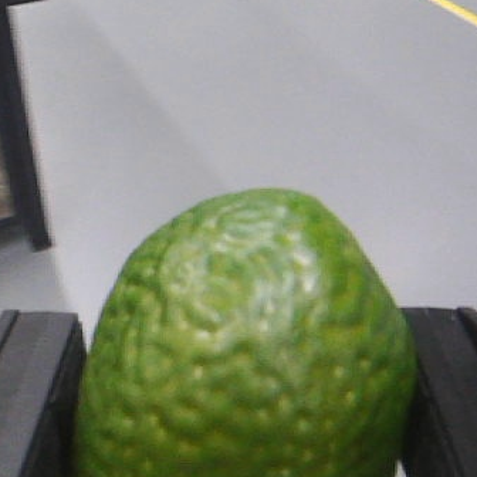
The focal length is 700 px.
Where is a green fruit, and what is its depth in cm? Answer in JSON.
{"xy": [247, 379], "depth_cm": 9.6}
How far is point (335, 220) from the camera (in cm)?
12.0
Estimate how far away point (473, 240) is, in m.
1.71
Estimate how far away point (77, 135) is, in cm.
200.0
